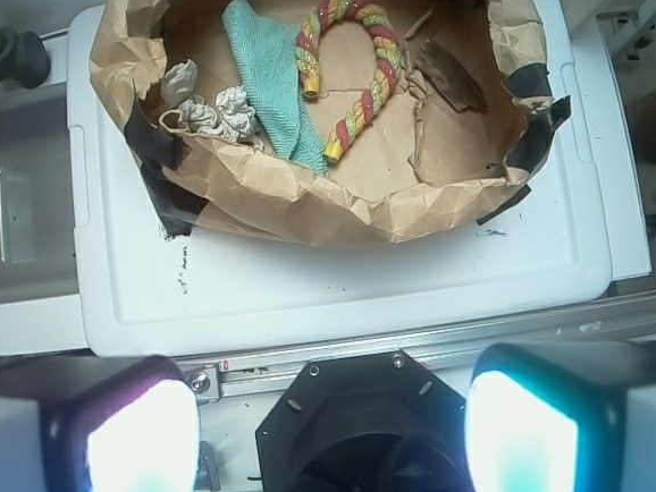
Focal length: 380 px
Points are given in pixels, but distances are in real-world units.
### Please determine how far apart the spot at (457, 174) and the spot at (468, 101) are. A rough figure will do.
~57 millimeters

### Estimate depth: the spot at (226, 66). A rough figure will do.
~291 millimeters

### How much distance lies between the spot at (309, 158) and the spot at (465, 84), point to point? A rough figure will do.
~135 millimeters

### I want to know how far the spot at (254, 249) is from the spot at (309, 256). A rough figure will do.
~43 millimeters

### Find the distance between the spot at (465, 84) and the camera. A rough figure will do.
~288 millimeters

### Range to the spot at (468, 101)? A rough figure will do.
~287 millimeters

### The spot at (457, 174) — depth? A rough figure will do.
~288 millimeters

